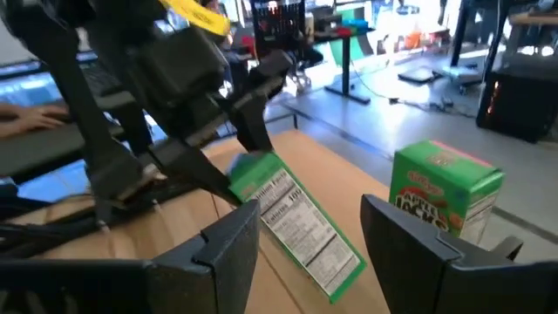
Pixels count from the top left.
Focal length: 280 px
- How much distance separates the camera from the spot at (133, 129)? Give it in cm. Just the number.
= 93.6
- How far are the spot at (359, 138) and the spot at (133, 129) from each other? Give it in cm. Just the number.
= 215.7
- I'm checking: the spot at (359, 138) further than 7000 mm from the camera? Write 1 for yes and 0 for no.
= 0
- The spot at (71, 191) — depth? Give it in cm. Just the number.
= 72.9
